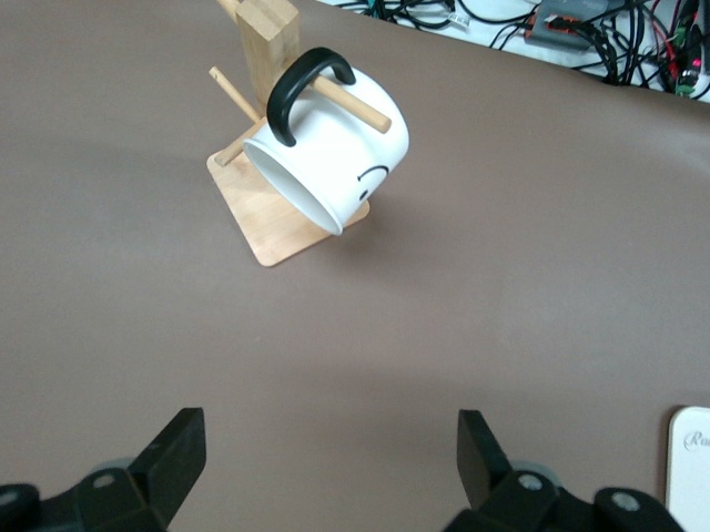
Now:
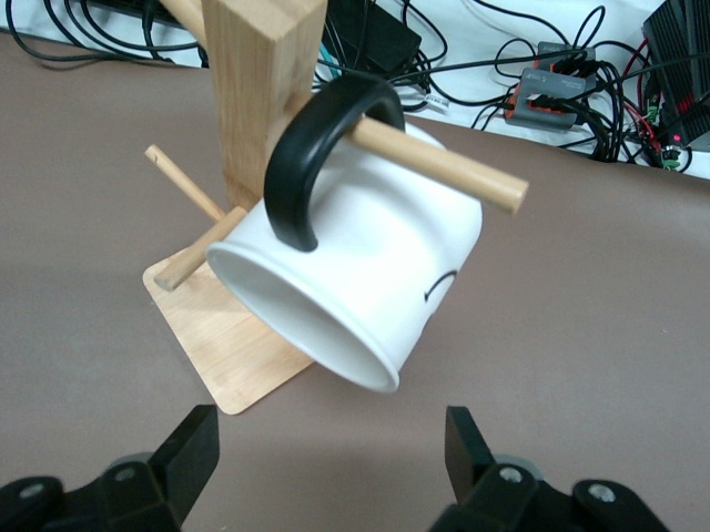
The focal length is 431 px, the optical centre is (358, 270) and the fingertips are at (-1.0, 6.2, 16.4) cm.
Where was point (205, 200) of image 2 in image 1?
[249, 108]
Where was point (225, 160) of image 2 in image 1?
[255, 89]
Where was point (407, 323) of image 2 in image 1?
[347, 194]
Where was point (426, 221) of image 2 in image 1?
[361, 134]
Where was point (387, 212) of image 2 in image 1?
[339, 127]
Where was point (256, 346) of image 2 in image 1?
[287, 219]
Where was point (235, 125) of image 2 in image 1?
[257, 72]
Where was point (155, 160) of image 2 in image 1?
[216, 77]
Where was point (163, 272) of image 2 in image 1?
[218, 155]
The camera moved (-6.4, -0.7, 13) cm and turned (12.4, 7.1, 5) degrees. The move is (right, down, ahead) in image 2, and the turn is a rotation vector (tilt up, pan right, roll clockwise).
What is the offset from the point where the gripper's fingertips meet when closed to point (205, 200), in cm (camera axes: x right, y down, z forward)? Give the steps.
In image 1: (249, 108)
Lens distortion: small, but the parallax is too slight for a reliable depth
Depth ≈ 28.7 cm
Right of the camera = (x - centre x) × depth / focal length = (205 - 358) × 28.7 / 431 = -10.2 cm
Down from the camera = (y - centre y) × depth / focal length = (200 - 270) × 28.7 / 431 = -4.7 cm
Offset = (right, down, depth) - fingertips = (-10.2, -4.7, 28.7) - (-1.0, 6.2, 16.4) = (-9.2, -10.9, 12.3) cm
Would the fingertips close on that exact spot? no
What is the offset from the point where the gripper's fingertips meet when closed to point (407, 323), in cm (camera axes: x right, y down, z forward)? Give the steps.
In image 1: (347, 194)
Lens distortion: small
With the camera's turn undone = (347, 194) rotated by (-12.4, -7.1, -5) degrees = (291, 291)
Disparity in x = 291 - 407 = -116 px
Pixels from centre = 291 - 358 = -67 px
Depth = (focal length × move right - pixels from centre × move ahead) / disparity = (431 × (-6.4) - (-67) × 13) / (-116) = (-2758.4 - (-871)) / (-116) = -1887.4 / (-116) = 16.3 cm
Right of the camera = (x - centre x) × depth / focal length = (407 - 358) × 16.3 / 431 = 1.9 cm
Down from the camera = (y - centre y) × depth / focal length = (323 - 270) × 16.3 / 431 = 2.0 cm
Offset = (right, down, depth) - fingertips = (1.9, 2.0, 16.3) - (-1.0, 6.2, 16.4) = (2.9, -4.2, -0.1) cm
Would the fingertips close on that exact spot? no
